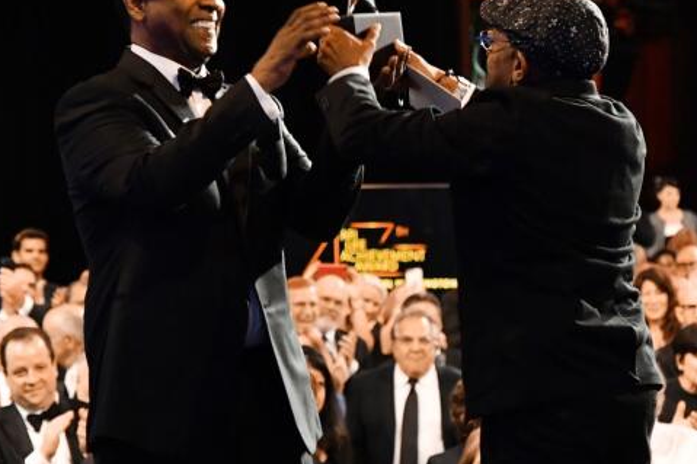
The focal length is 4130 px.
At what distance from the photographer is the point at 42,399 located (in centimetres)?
1490

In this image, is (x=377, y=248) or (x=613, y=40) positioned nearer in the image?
(x=377, y=248)

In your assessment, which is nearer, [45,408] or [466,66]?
[45,408]

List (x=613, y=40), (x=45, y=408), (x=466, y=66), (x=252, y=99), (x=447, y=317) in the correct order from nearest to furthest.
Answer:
(x=252, y=99) → (x=45, y=408) → (x=447, y=317) → (x=466, y=66) → (x=613, y=40)

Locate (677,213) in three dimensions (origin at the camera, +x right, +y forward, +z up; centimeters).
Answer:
(242, 3042, 14)

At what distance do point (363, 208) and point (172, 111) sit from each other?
18521mm

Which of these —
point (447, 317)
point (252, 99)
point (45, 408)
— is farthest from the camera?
point (447, 317)

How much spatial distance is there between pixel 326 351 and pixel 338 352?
90 cm

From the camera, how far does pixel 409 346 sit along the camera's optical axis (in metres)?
17.2

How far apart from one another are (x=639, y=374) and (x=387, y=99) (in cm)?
157

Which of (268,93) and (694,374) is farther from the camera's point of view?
(694,374)

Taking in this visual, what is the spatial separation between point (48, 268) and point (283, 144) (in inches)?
879

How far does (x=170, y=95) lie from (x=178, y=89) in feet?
0.09

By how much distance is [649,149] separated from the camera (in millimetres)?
47302

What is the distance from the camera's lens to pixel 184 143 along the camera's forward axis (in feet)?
21.4

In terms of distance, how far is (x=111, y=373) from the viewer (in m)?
6.66

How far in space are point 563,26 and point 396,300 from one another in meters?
14.1

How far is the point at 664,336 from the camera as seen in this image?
18.6m

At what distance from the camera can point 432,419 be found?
17.2 metres

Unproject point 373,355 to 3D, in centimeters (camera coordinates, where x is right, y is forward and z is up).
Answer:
(12, 2036, -61)

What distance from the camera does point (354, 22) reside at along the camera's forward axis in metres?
7.18

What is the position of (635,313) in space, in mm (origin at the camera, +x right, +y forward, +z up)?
(501, 7232, -142)

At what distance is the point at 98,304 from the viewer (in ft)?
22.1
